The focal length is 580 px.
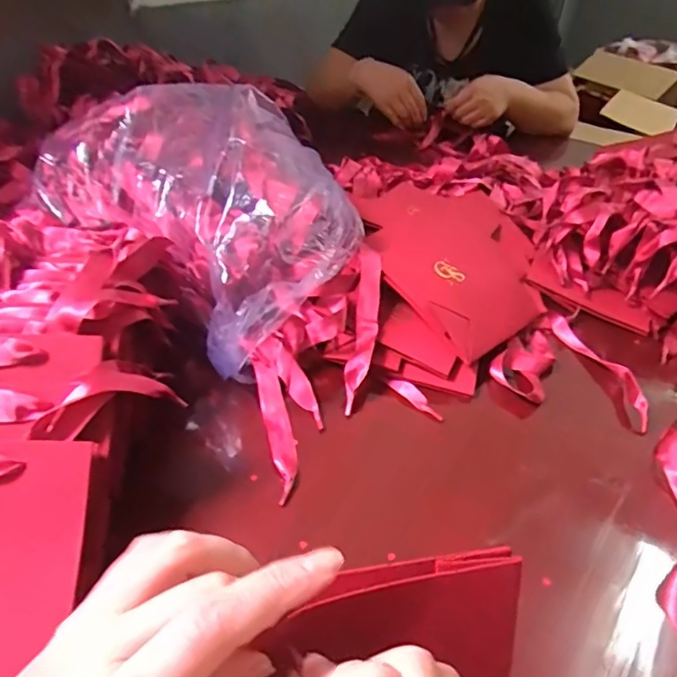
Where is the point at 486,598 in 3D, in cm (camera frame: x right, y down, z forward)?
(6.2, 10.9, 24.1)

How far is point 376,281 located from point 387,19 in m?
0.888

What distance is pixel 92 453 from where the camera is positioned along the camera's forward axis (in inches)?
13.51

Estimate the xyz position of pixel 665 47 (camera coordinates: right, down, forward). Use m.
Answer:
(1.241, -1.106, 2.197)

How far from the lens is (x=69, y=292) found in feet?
1.381

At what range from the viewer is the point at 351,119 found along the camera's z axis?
1182 millimetres

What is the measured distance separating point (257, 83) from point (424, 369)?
0.670 m

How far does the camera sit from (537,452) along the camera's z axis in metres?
0.486

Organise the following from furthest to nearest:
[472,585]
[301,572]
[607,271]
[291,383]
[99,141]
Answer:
[607,271]
[99,141]
[291,383]
[472,585]
[301,572]

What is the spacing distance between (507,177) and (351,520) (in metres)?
0.620

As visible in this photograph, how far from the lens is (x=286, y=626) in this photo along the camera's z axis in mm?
212

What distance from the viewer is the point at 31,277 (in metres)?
0.472

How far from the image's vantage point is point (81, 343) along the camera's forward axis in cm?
40.6

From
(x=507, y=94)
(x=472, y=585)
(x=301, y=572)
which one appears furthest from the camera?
(x=507, y=94)

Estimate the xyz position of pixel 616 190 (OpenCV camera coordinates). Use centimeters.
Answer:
(33.2, -17.7, 69.1)

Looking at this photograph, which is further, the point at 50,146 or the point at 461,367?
the point at 50,146

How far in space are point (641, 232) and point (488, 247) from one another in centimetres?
16.3

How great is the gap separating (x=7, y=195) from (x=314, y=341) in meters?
0.548

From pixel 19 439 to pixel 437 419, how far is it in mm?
315

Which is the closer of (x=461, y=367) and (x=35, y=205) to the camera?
(x=461, y=367)

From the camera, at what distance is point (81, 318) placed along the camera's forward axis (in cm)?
40.2

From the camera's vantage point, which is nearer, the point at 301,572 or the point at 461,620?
the point at 301,572

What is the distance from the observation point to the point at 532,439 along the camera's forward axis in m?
0.502
